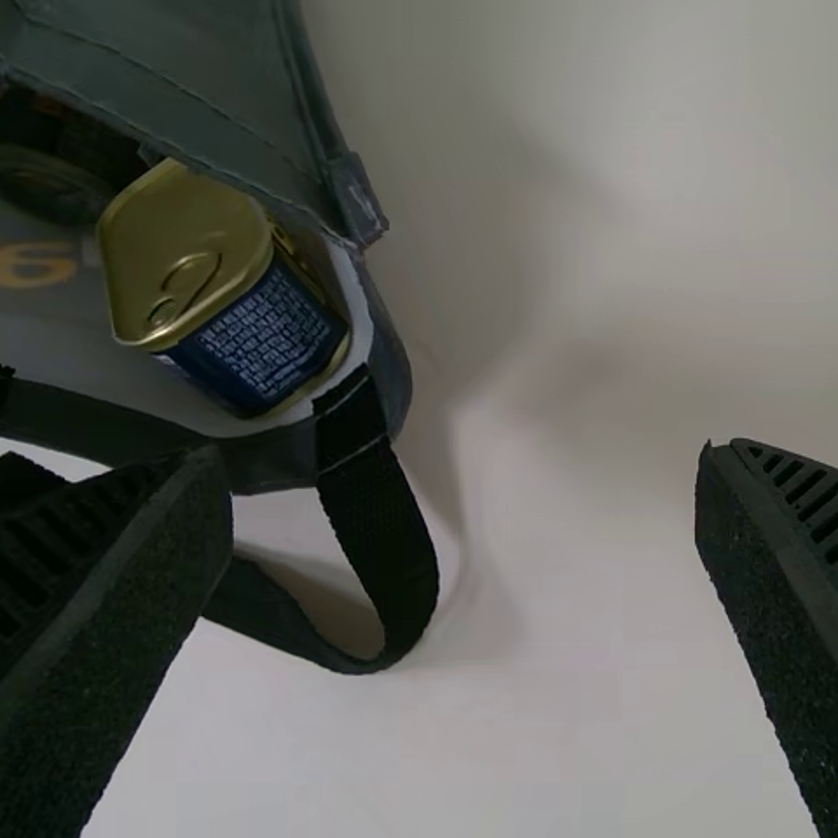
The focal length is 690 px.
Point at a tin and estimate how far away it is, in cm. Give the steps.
Position in the image: (210, 288)
Endpoints: (148, 351), (284, 232)
Apparent span = √((284 - 148)² + (351 - 232)²) = 181 px
Physical span ≈ 5.3 cm
Depth = focal length · physical span / apparent span = 690 · 5.3 / 181 = 20.2 cm
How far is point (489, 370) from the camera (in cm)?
22.6
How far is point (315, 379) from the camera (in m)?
0.227
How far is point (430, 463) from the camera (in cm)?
22.2
